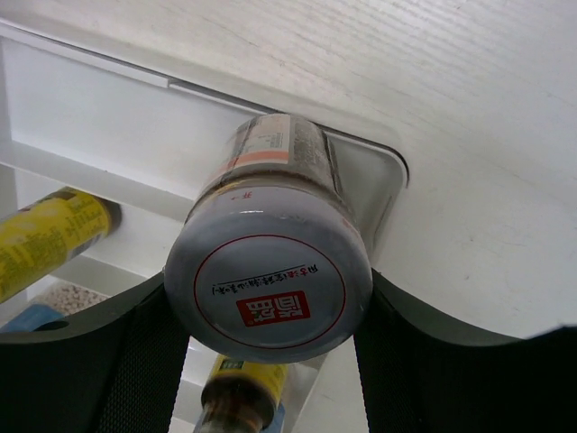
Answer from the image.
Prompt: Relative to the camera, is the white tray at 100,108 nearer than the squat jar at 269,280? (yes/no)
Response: No.

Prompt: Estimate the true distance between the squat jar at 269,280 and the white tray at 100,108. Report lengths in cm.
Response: Approximately 19.8 cm.

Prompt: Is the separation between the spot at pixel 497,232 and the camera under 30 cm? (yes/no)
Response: Yes.

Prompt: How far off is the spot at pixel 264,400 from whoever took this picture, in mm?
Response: Approximately 162 mm.

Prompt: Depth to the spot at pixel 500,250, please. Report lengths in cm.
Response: Approximately 22.3 cm.

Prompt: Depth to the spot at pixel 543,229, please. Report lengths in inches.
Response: Approximately 8.4 in.

